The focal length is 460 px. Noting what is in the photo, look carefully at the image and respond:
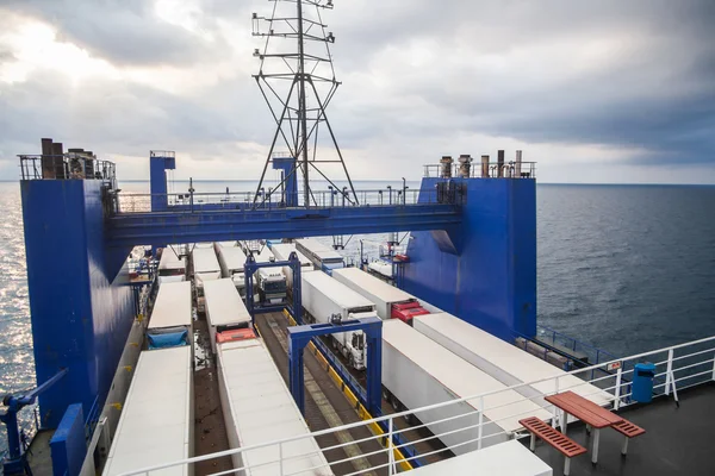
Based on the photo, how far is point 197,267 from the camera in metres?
37.2

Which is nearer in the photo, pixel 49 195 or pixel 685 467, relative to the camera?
pixel 685 467

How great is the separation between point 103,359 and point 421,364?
11.6 meters

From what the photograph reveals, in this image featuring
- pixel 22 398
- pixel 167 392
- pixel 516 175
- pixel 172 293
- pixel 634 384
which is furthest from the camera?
pixel 172 293

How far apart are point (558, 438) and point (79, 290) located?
48.6ft

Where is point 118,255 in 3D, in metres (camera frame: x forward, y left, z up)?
(19.33, 10.06, -0.73)

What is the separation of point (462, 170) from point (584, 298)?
1343 inches

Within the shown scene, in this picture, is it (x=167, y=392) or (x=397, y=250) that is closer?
(x=167, y=392)

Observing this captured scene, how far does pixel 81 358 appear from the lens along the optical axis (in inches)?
606

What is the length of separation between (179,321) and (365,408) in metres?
10.1

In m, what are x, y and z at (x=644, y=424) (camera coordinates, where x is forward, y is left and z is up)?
(9.05, -5.66, -3.68)

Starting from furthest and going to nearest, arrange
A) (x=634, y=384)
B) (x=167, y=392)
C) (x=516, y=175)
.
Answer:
(x=516, y=175), (x=167, y=392), (x=634, y=384)

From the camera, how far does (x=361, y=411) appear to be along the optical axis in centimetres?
1834

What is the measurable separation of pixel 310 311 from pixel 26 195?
663 inches

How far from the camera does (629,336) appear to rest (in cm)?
3972

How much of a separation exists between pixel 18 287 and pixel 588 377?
64471 millimetres

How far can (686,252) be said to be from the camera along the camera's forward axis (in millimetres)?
75250

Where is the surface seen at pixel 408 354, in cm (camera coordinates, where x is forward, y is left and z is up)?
(1728, -191, -438)

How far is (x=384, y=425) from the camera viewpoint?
1767cm

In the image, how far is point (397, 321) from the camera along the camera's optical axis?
68.4 feet

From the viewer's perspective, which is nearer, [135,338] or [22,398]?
[22,398]

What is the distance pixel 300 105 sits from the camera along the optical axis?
2406 cm

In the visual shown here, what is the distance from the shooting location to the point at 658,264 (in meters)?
66.9
